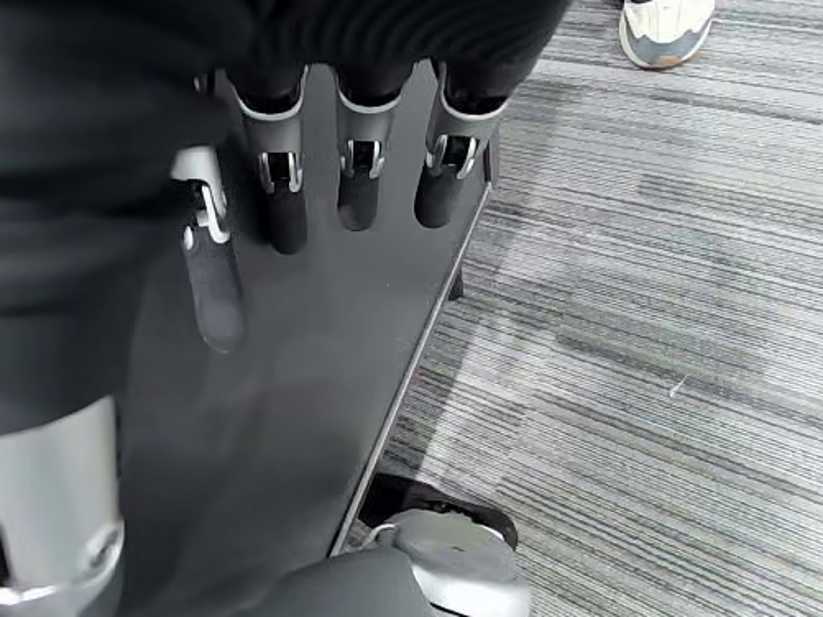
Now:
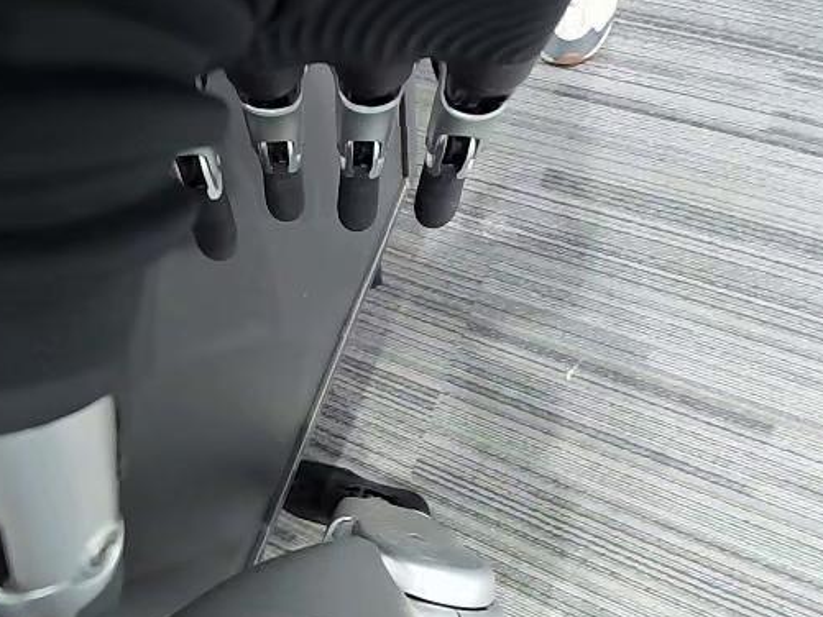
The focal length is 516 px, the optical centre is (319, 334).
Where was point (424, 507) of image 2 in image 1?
[509, 528]
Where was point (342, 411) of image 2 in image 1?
[421, 424]
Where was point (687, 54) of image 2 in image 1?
[799, 50]
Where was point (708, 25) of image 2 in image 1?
[822, 18]
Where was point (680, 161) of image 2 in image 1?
[797, 161]
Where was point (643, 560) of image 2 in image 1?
[763, 599]
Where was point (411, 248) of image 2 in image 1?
[494, 260]
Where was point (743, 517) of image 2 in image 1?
out of view
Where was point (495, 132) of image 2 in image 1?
[584, 140]
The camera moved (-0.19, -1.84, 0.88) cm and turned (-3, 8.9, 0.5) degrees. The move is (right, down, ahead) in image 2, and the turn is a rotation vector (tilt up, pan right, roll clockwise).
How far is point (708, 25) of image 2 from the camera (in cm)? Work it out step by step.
Same point in image 1: (822, 18)
Lens distortion: too large to triangulate
Depth by eye ≈ 64.3 cm
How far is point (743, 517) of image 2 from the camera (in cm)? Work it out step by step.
Same point in image 1: out of view, so can't triangulate
Depth by eye ≈ 53.0 cm
